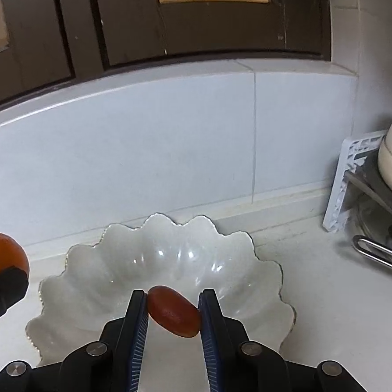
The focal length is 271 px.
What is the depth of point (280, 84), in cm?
29.3
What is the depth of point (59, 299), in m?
0.310
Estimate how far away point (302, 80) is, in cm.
29.2
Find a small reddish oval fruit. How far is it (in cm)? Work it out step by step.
Location: (174, 312)
Edge pixels: (161, 326), (185, 297)
Size in the image = sqrt((185 - 161)^2 + (326 - 297)^2) = 38 px
Actual size: about 1.7 cm
Distance = focal length * actual size / size in the image = 271 * 1.7 / 38 = 12.1 cm
